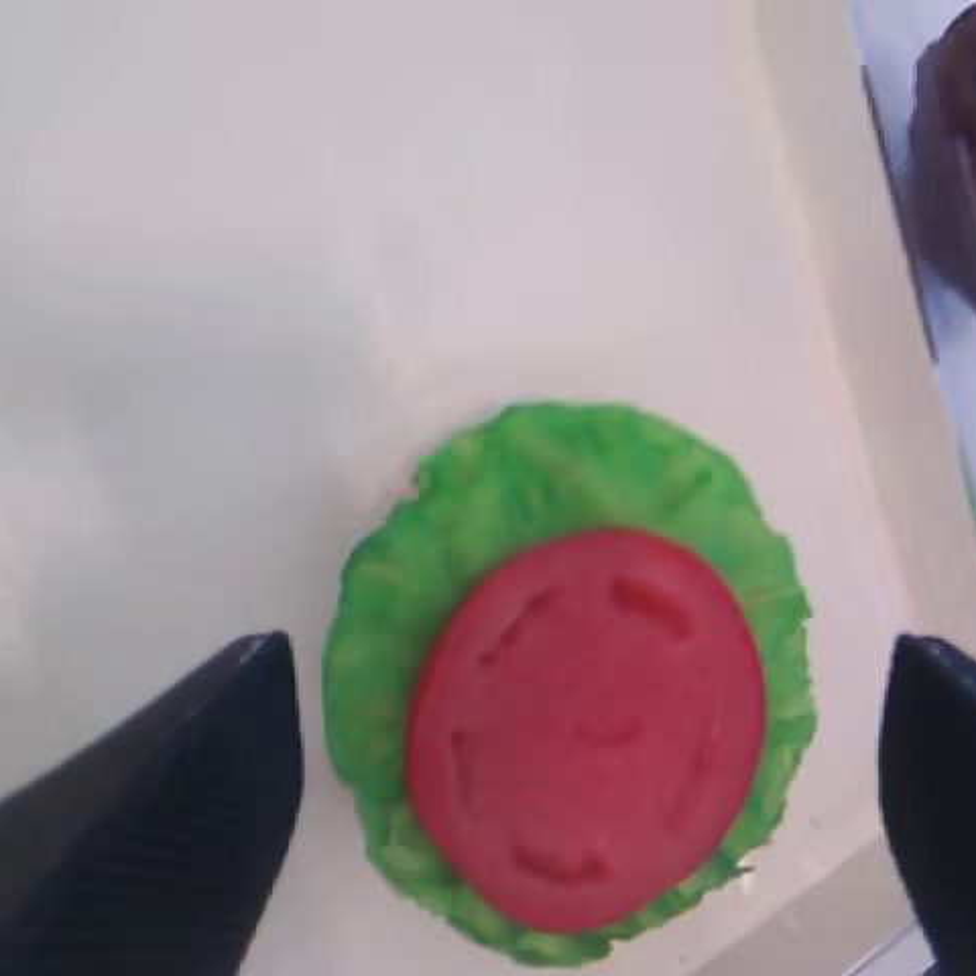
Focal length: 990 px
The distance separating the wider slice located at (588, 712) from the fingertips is 3.2 inches.
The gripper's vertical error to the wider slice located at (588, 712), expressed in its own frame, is 2.1 inches down.
